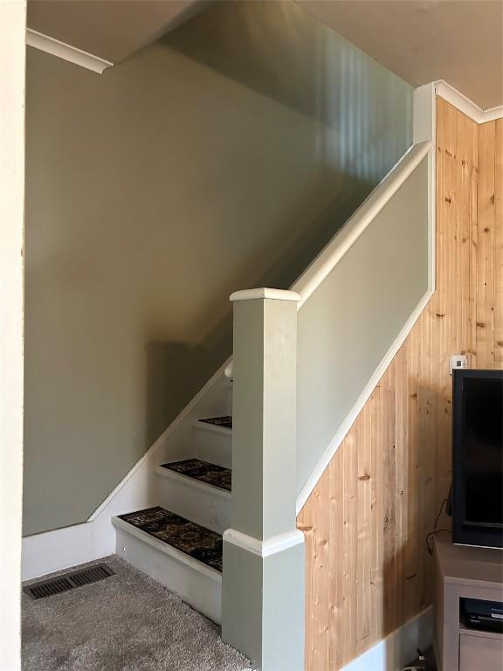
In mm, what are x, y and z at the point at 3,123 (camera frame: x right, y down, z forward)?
(-283, -242, 575)

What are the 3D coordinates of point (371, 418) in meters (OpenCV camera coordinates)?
(0.44, 0.31, 1.86)

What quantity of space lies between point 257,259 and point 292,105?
1.03 m

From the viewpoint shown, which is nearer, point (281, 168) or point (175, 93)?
point (175, 93)

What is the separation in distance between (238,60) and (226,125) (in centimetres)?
42

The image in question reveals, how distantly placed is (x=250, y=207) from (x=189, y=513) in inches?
65.3

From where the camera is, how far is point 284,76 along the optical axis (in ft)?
10.1

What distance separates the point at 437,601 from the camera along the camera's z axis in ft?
6.12

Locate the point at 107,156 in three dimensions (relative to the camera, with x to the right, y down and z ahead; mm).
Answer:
(-629, -782, 2203)

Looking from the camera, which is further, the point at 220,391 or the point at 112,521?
the point at 220,391

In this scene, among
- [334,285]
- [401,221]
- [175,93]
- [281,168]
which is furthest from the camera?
[281,168]

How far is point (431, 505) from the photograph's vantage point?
7.18ft

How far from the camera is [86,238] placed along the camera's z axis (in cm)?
213

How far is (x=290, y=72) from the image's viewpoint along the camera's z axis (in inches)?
122

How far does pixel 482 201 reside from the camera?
2.40 meters

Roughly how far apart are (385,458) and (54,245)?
5.13 feet

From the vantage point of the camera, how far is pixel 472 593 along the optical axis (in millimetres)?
1681

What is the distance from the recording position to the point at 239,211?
9.12 feet

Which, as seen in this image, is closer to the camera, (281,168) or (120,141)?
(120,141)

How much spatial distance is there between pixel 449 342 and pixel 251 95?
176 centimetres

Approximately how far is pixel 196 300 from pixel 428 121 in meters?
1.33

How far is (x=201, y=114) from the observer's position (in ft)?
8.48

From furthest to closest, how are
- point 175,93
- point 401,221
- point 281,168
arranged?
point 281,168 → point 175,93 → point 401,221
